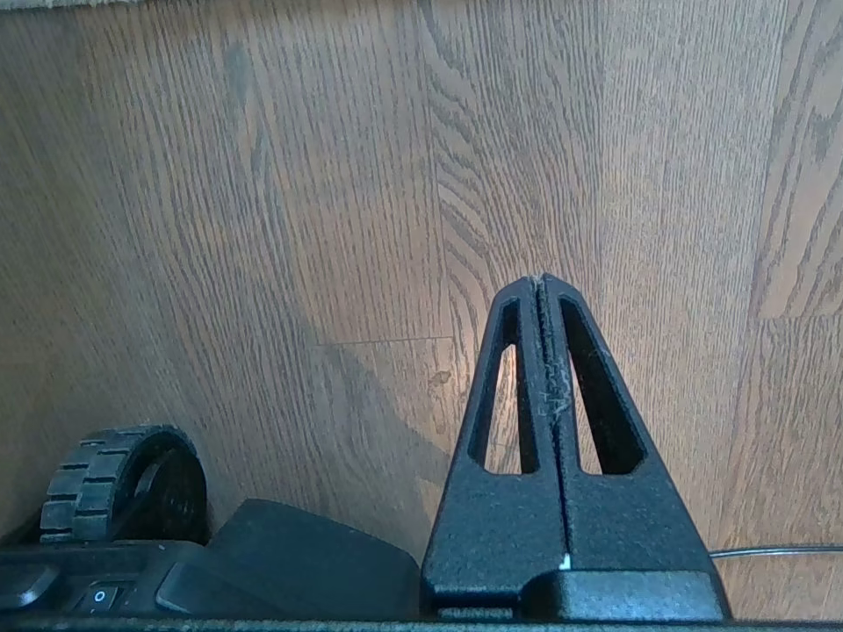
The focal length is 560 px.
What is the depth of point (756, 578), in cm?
58.5
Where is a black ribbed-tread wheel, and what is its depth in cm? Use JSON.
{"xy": [127, 492], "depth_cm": 43.9}
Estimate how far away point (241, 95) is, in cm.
41.0
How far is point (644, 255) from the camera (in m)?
0.45
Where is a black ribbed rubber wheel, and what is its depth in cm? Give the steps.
Location: (92, 485)
Edges: (74, 450), (127, 502)
Apparent size = √((127 − 74)² + (502 − 450)²) = 74 px
Real size ≈ 6.1 cm
Distance = focal length × real size / apparent size = 560 × 6.1 / 74 = 46.2 cm
